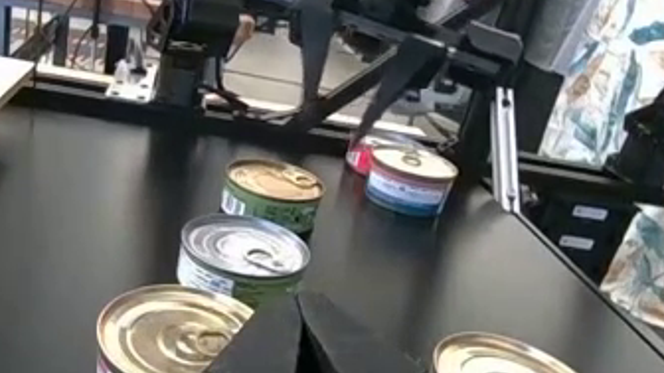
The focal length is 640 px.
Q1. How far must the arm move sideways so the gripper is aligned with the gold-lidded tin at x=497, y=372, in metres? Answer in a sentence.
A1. Lining my fingers up with the gold-lidded tin at x=497, y=372 takes a sideways move of 0.117 m to the right.

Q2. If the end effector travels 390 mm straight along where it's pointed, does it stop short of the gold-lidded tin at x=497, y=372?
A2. no

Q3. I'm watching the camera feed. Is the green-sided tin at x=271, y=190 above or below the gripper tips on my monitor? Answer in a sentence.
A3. In the image, the green-sided tin at x=271, y=190 is above the gripper tips.

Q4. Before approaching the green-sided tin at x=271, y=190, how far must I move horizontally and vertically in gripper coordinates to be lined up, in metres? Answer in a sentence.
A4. To line the gripper up with the green-sided tin at x=271, y=190 in its own frame, it should move 0.012 m to the right and 0.108 m down.

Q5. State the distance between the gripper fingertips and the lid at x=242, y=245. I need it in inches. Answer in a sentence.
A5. Measured from the fingertips, the lid at x=242, y=245 is 11.9 in away.

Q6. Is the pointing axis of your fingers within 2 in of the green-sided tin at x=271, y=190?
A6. no

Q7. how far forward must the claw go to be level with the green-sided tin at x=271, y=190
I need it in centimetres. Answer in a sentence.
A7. The forward distance from the fingertips along the tool axis to the green-sided tin at x=271, y=190 is 41.2 cm.

